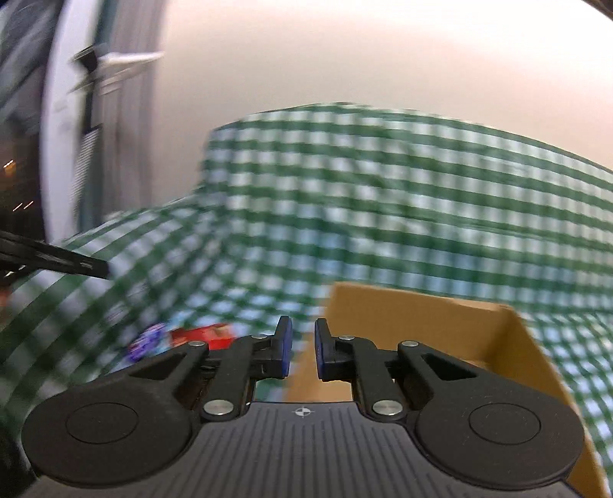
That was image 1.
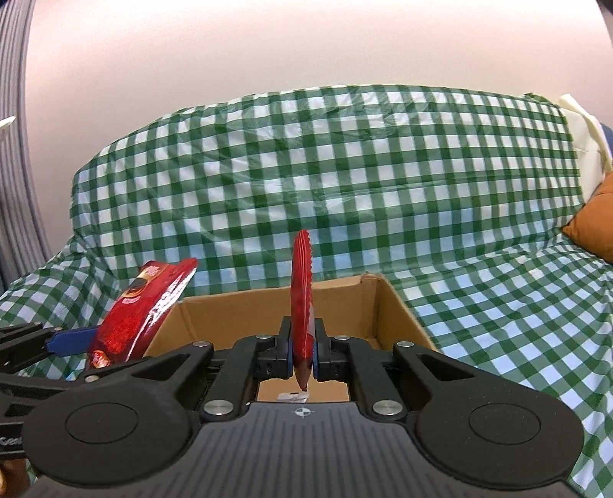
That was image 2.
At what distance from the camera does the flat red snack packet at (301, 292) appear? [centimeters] 10.3
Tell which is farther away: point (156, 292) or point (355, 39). point (355, 39)
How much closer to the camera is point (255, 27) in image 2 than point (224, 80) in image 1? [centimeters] 16.1
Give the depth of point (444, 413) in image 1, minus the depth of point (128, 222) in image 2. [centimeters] -51.5
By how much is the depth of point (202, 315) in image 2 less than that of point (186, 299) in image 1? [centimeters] 18.6
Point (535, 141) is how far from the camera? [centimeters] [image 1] 45.2
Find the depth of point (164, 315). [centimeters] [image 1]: 49.8
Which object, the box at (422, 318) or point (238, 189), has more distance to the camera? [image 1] point (238, 189)
